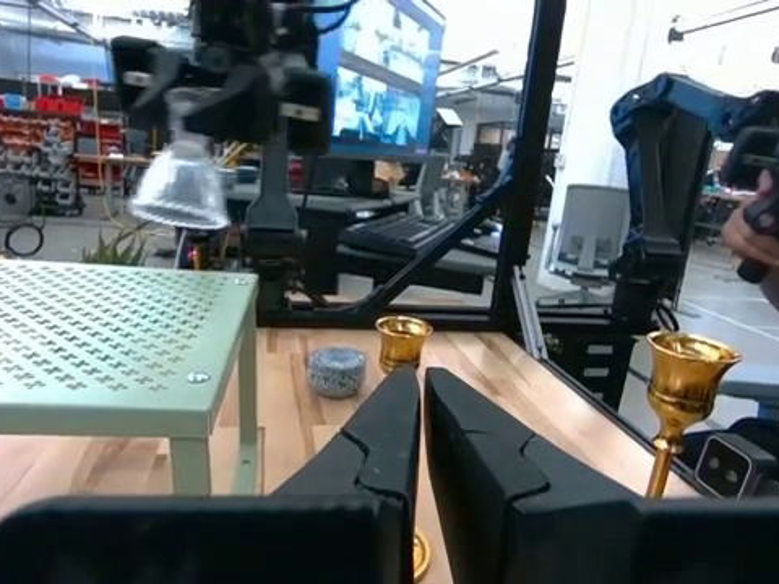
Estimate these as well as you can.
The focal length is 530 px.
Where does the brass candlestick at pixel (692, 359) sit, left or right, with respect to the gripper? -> right
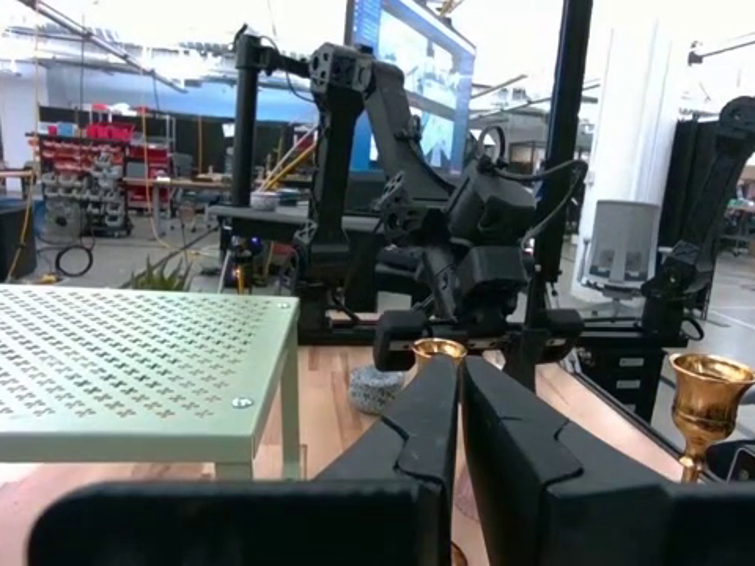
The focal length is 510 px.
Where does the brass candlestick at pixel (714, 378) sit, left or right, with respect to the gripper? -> right
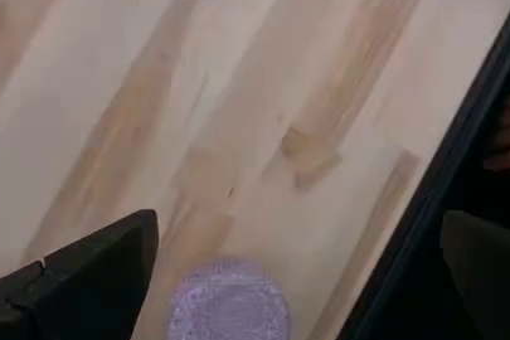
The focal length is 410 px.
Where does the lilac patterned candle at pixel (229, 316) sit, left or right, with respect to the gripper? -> left
